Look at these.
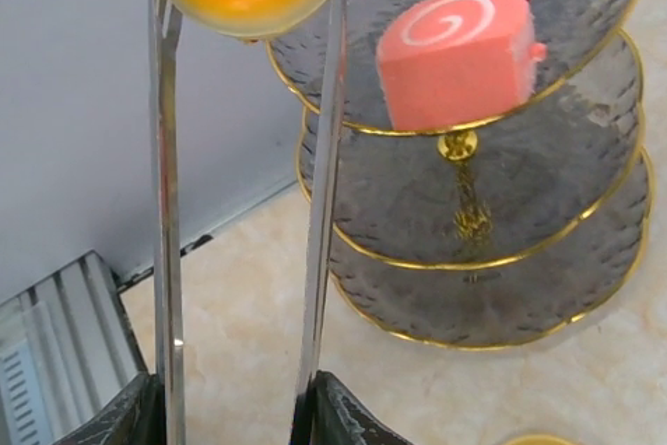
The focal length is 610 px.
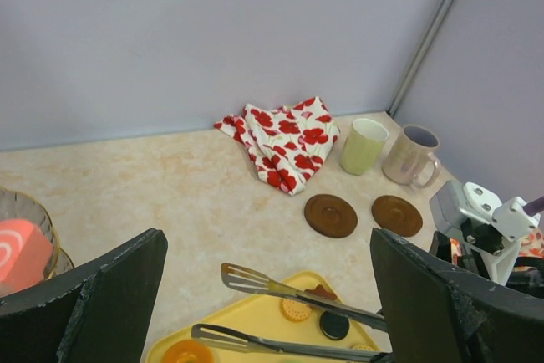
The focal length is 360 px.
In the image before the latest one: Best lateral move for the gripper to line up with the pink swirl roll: right.
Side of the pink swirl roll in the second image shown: left.
